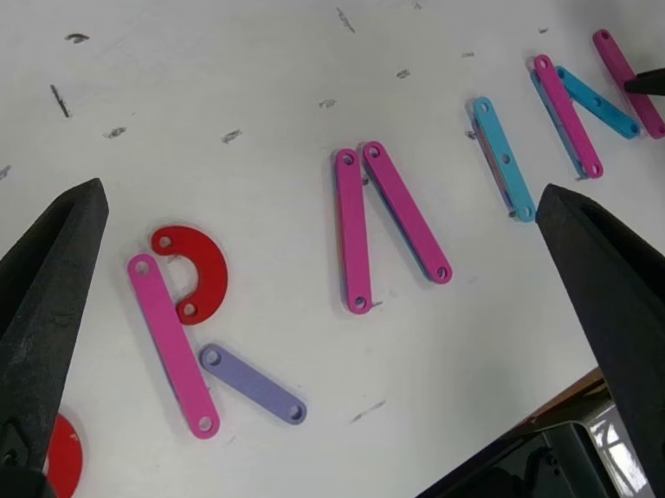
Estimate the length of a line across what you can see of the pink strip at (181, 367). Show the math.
Real span ≈ 13.1 cm
Edge pixels: (136, 255), (209, 437)
Span in the image = √((209 - 136)² + (437 - 255)²) = 196 px
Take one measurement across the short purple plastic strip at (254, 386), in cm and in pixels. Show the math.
Real span ≈ 9.0 cm
Edge pixels: (200, 350), (304, 419)
Span in the image = √((304 - 200)² + (419 - 350)²) = 125 px
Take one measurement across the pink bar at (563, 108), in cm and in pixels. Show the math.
Real span ≈ 13.0 cm
Edge pixels: (538, 56), (597, 177)
Span in the image = √((597 - 538)² + (177 - 56)²) = 135 px
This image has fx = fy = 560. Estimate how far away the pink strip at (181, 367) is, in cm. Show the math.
Distance = focal length · real span / span in the image = 560 · 13.1 / 196 = 37.4 cm
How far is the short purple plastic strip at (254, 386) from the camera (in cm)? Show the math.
Distance = focal length · real span / span in the image = 560 · 9.0 / 125 = 40.3 cm
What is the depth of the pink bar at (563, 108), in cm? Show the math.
Distance = focal length · real span / span in the image = 560 · 13.0 / 135 = 53.9 cm
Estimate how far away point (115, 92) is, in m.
0.406
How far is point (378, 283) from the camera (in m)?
0.445
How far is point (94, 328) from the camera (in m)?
0.370
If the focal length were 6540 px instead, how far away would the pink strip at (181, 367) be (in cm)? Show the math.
Distance = focal length · real span / span in the image = 6540 · 13.1 / 196 = 437.1 cm
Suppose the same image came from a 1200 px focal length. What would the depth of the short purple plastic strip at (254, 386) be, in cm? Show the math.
Distance = focal length · real span / span in the image = 1200 · 9.0 / 125 = 86.4 cm
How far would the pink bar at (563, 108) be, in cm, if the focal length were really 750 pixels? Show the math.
Distance = focal length · real span / span in the image = 750 · 13.0 / 135 = 72.2 cm
